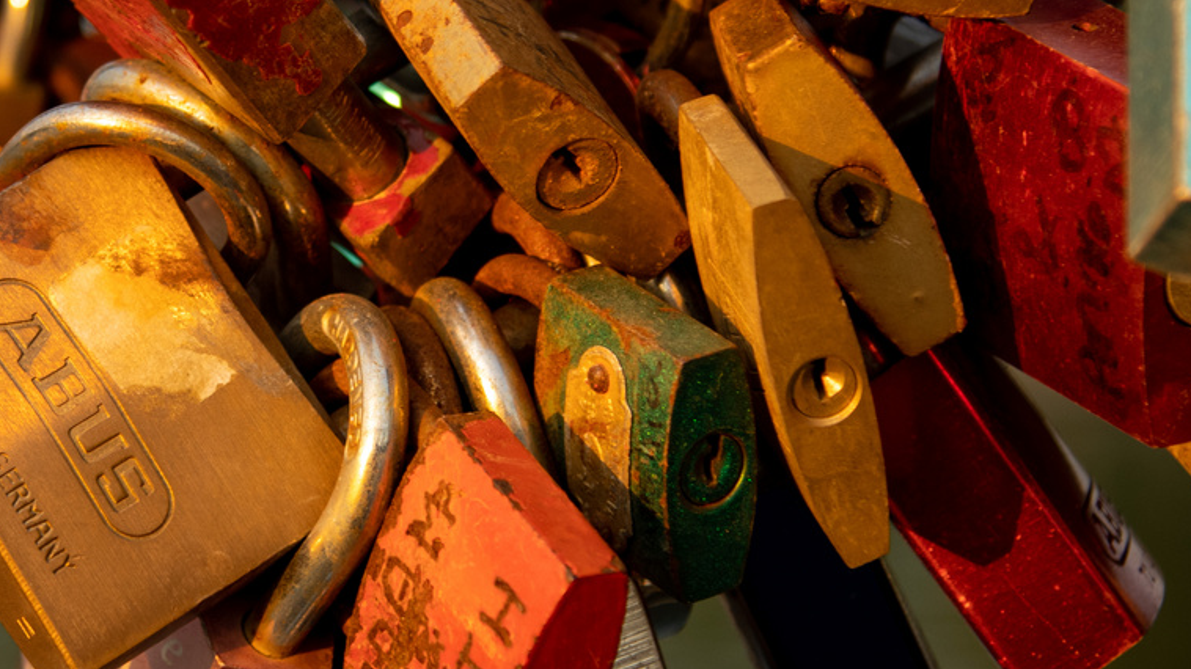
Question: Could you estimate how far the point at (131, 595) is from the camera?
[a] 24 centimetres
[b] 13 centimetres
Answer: a

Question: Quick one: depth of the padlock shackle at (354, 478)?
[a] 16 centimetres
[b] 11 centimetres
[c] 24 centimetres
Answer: c

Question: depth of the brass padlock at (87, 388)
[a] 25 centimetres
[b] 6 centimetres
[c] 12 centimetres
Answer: a

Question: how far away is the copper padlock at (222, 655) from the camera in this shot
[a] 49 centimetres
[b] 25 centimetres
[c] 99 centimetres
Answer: b

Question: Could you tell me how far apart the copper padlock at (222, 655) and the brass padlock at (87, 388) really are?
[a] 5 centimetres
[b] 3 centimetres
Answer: b

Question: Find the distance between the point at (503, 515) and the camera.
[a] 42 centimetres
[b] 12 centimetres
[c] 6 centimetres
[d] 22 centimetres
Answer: d

